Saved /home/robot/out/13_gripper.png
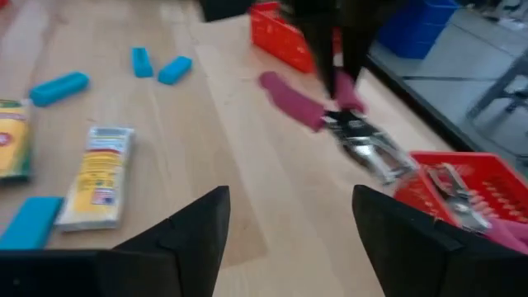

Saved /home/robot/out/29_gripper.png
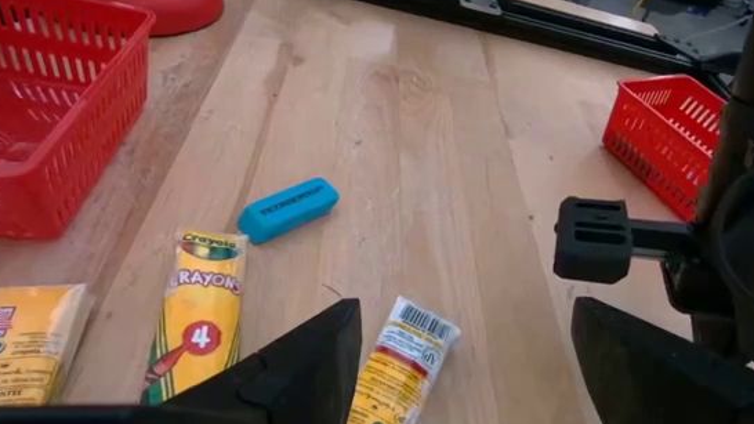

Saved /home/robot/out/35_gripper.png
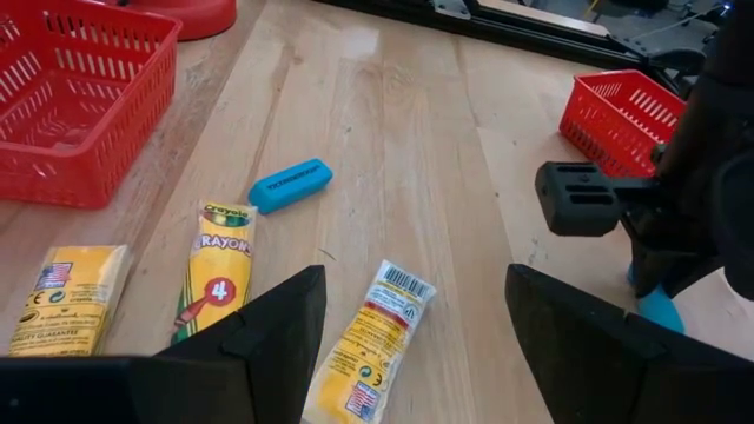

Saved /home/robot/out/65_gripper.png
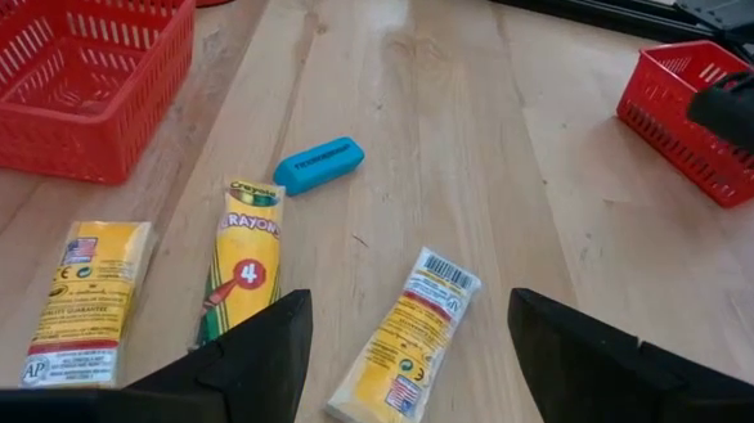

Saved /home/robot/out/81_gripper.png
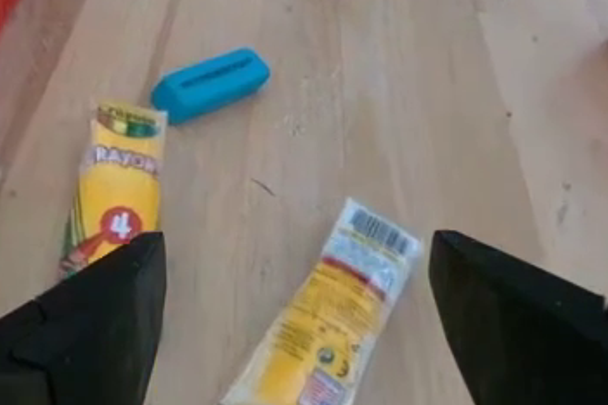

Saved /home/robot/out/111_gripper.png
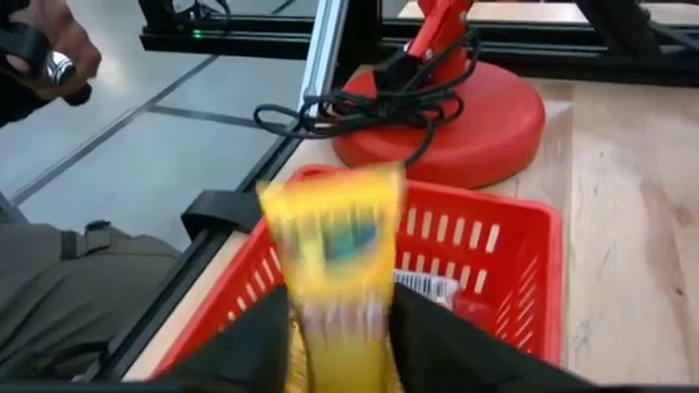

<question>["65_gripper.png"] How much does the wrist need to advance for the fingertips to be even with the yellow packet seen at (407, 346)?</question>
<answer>about 0.06 metres</answer>
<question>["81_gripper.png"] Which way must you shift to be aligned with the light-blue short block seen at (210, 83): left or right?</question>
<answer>left</answer>
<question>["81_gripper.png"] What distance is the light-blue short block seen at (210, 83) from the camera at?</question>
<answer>about 0.26 metres</answer>
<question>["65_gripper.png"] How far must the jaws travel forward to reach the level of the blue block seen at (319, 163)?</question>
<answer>about 0.16 metres</answer>
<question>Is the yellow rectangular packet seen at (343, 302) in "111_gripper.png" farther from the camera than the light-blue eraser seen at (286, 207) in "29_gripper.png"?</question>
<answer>no</answer>
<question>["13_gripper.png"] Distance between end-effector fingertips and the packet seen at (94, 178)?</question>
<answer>about 0.17 metres</answer>
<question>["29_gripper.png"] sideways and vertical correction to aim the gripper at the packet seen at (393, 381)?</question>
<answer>0.02 metres left, 0.07 metres down</answer>
